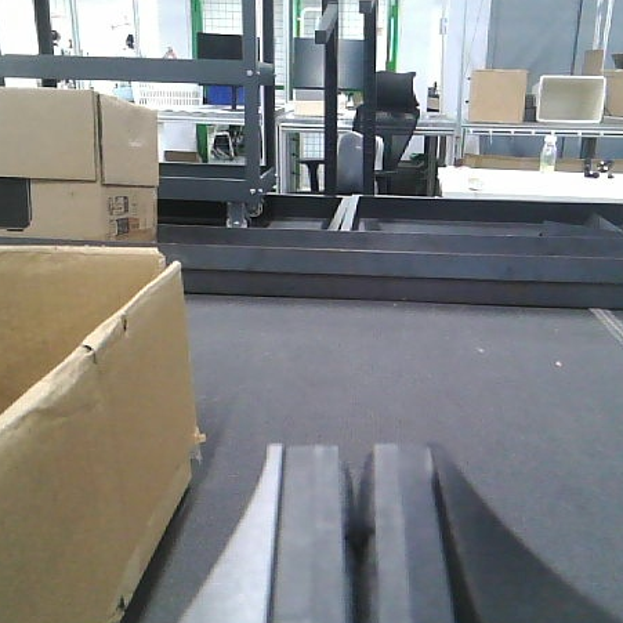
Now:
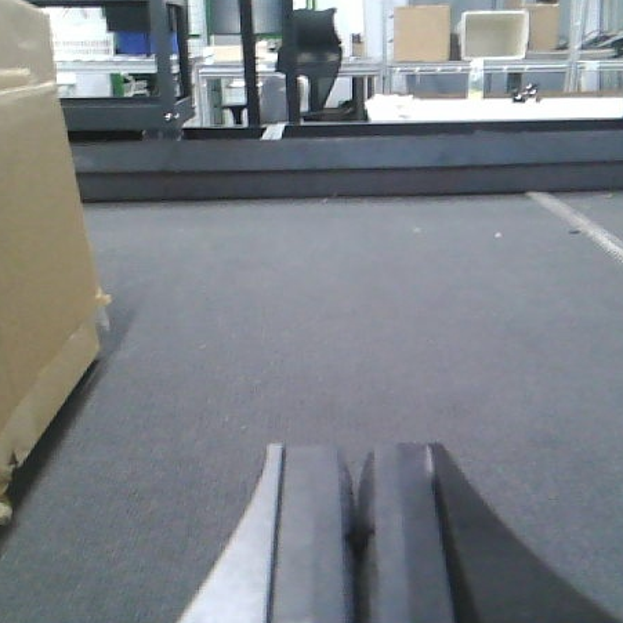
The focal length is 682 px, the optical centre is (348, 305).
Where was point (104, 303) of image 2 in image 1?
[199, 440]
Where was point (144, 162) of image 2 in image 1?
[232, 262]
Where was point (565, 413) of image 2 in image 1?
[608, 596]
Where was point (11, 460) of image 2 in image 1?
[120, 604]
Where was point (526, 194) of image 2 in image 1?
[590, 310]
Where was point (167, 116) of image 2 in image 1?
[252, 190]
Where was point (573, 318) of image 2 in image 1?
out of view
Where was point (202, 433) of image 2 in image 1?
hidden
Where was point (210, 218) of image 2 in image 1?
[289, 322]
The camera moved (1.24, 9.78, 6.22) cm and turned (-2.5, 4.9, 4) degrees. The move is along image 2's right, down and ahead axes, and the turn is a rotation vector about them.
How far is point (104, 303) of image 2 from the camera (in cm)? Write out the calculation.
In image 1: (199, 440)
Lens distortion: small
Without the rotation = (199, 440) rotated by (2.5, -4.9, -4) degrees = (147, 424)
Parallax in y = 424 - 303 = 121 px
Pixels from centre = 424 - 305 = 119 px
Depth = (focal length * move down - pixels from centre * move ahead) / parallax = (682 * 9.78 - 119 * 6.22) / 121 = (6669.96 - 740.18) / 121 = 5929.78 / 121 = 49.0 cm
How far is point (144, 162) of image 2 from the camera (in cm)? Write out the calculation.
In image 1: (232, 262)
Lens distortion: small
Without the rotation = (232, 262) rotated by (2.5, -4.9, -4) degrees = (167, 241)
Parallax in y = 241 - 162 = 79 px
Pixels from centre = 241 - 305 = -64 px
Depth = (focal length * move down - pixels from centre * move ahead) / parallax = (682 * 9.78 - (-64) * 6.22) / 79 = (6669.96 - (-398.08)) / 79 = 7068.04 / 79 = 89.5 cm
